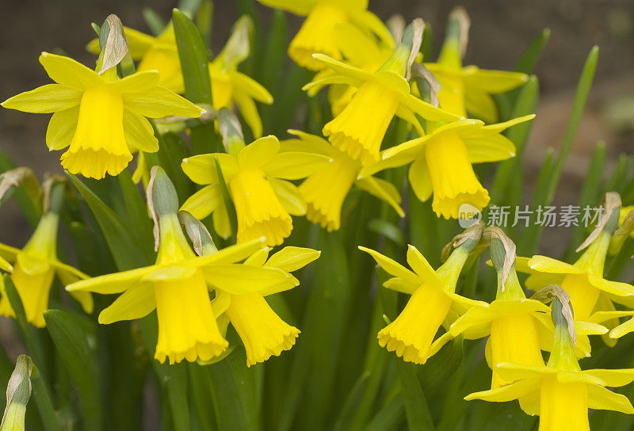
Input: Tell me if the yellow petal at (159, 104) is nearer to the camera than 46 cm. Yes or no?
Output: yes
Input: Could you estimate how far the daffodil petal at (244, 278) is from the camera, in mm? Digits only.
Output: 286
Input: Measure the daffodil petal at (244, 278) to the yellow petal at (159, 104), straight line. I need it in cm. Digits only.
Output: 5.9
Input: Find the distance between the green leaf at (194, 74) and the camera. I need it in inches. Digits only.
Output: 13.8
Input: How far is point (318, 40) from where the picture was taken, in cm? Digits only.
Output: 37.1
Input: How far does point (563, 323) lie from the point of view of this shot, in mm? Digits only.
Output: 288
